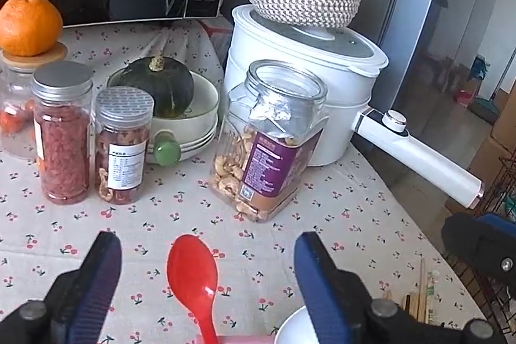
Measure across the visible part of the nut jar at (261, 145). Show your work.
True span ≈ 17.3 cm
Edge pixels: (235, 207), (294, 68)
Apparent span = √((294 - 235)² + (207 - 68)²) = 151 px
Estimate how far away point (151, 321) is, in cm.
28.3
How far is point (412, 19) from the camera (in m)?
0.51
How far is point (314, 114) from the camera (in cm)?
35.0
